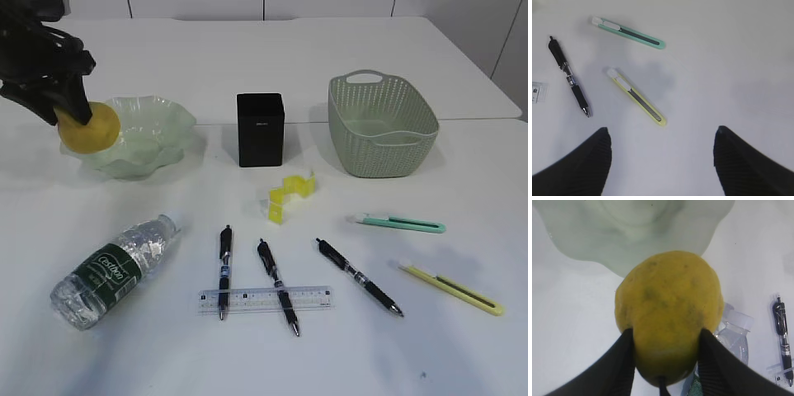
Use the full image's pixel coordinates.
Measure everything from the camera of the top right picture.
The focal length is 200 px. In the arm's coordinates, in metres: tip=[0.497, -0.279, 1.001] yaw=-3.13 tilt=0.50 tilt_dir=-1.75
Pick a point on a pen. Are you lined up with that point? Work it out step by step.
Pen: at (569, 78)
Going straight down, the gripper lands at: (645, 113)
Error right in the image ≈ -0.119 m
Error up in the image ≈ 0.058 m
Image right, in the arm's axes = (cos(yaw), sin(yaw)) = (cos(-3.13), sin(-3.13)) = (-1.000, -0.012)
Image up, in the arm's axes = (-sin(yaw), cos(yaw)) = (0.012, -1.000)
Move = error right · image right + error up · image up = -0.119 · (-1.000, -0.012) + 0.058 · (0.012, -1.000) = (0.120, -0.057) m
New position = tip + move = (0.497, -0.279) + (0.120, -0.057) = (0.617, -0.336) m
Distance to move = √(0.120² + (-0.057)²) = 0.133 m
Lined up (within 0.02 m)? 0.133 ≥ 0.02, so no
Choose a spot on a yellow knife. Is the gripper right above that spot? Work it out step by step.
Yellow knife: at (636, 96)
Going straight down, the gripper lands at: (645, 113)
Error right in the image ≈ -0.015 m
Error up in the image ≈ 0.028 m
Image right, in the arm's axes = (cos(yaw), sin(yaw)) = (cos(-3.13), sin(-3.13)) = (-1.000, -0.012)
Image up, in the arm's axes = (-sin(yaw), cos(yaw)) = (0.012, -1.000)
Move = error right · image right + error up · image up = -0.015 · (-1.000, -0.012) + 0.028 · (0.012, -1.000) = (0.015, -0.028) m
New position = tip + move = (0.497, -0.279) + (0.015, -0.028) = (0.512, -0.307) m
Distance to move = √(0.015² + (-0.028)²) = 0.032 m
Lined up (within 0.02 m)? 0.032 ≥ 0.02, so no
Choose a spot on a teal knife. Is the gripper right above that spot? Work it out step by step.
Teal knife: at (628, 33)
Going straight down, the gripper lands at: (645, 113)
Error right in the image ≈ -0.028 m
Error up in the image ≈ 0.138 m
Image right, in the arm's axes = (cos(yaw), sin(yaw)) = (cos(-3.13), sin(-3.13)) = (-1.000, -0.012)
Image up, in the arm's axes = (-sin(yaw), cos(yaw)) = (0.012, -1.000)
Move = error right · image right + error up · image up = -0.028 · (-1.000, -0.012) + 0.138 · (0.012, -1.000) = (0.030, -0.138) m
New position = tip + move = (0.497, -0.279) + (0.030, -0.138) = (0.527, -0.417) m
Distance to move = √(0.030² + (-0.138)²) = 0.141 m
Lined up (within 0.02 m)? 0.141 ≥ 0.02, so no
